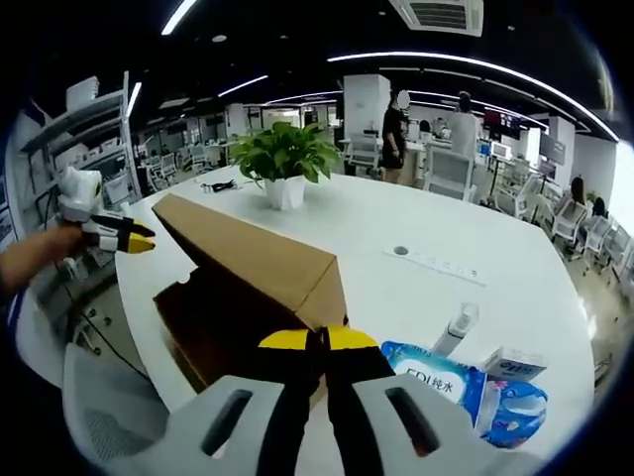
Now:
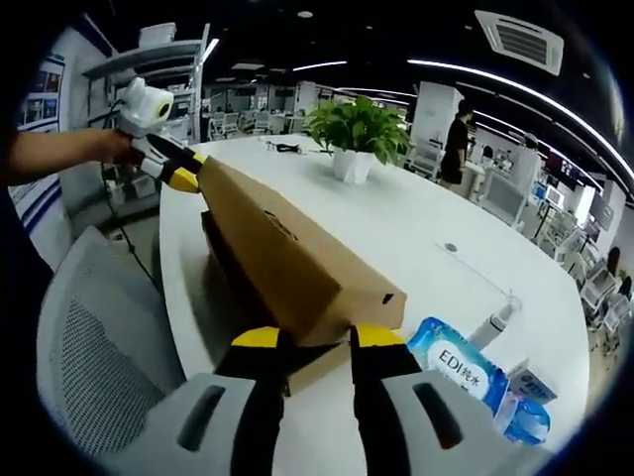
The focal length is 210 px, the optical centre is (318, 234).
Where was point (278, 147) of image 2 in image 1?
[214, 187]
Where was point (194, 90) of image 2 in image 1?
[125, 145]
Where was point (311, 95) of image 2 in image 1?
[240, 117]
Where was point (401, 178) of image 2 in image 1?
[340, 187]
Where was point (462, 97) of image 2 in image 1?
[388, 82]
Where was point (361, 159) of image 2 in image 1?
[292, 184]
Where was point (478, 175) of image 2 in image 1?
[420, 152]
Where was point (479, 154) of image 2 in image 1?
[416, 130]
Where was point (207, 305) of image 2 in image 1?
[189, 380]
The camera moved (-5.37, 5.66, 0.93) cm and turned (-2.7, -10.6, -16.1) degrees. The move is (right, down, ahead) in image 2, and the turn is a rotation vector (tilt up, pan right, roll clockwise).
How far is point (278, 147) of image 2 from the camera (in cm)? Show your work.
Same point in image 1: (214, 187)
Lens distortion: too large to triangulate
Estimated depth ≈ 108.8 cm
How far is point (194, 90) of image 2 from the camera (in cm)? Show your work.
Same point in image 1: (125, 145)
Lens distortion: too large to triangulate
Estimated depth ≈ 140.2 cm
